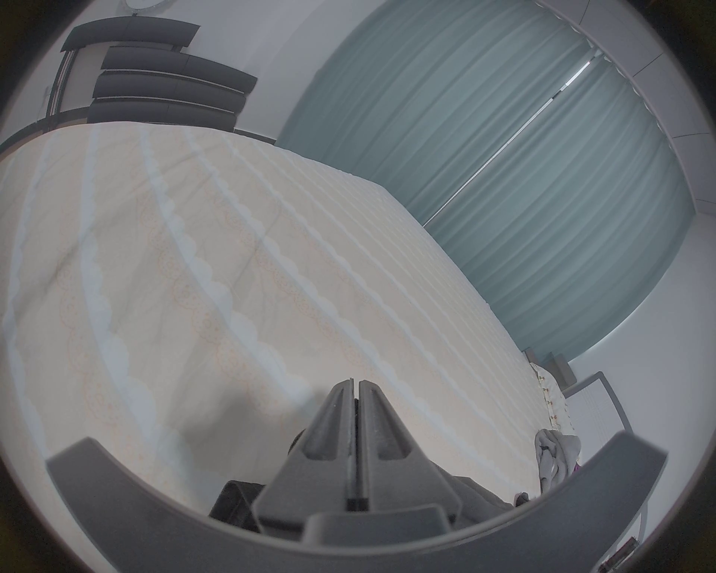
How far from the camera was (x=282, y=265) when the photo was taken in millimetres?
178

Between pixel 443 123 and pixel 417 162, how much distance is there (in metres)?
0.34

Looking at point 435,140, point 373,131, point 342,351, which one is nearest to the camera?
point 342,351

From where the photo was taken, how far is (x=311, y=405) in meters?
0.12

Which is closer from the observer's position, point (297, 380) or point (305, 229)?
point (297, 380)

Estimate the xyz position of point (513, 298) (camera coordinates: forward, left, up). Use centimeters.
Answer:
(116.2, -112.4, -8.2)

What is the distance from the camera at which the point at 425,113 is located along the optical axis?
1.02m

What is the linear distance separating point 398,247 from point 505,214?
1.11 m

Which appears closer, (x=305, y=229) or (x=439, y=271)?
(x=305, y=229)

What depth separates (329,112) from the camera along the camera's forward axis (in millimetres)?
1312

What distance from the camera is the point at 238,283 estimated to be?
0.446 feet

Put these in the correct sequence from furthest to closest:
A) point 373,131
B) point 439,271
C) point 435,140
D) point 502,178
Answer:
point 373,131
point 435,140
point 502,178
point 439,271

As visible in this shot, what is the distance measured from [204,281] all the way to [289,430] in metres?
0.12

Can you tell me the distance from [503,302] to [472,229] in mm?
580

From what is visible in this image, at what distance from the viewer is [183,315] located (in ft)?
0.31

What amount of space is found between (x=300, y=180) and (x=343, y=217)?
118 millimetres

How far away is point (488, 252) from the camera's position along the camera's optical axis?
115.5 centimetres

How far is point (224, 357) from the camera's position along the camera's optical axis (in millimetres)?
99

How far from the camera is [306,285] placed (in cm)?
18.3

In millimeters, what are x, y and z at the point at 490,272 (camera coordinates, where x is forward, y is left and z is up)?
(1188, -926, 100)

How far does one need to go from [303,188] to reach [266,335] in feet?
0.97

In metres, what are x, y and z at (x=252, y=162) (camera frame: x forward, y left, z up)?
(0.270, 0.180, 0.213)

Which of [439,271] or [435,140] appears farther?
[435,140]
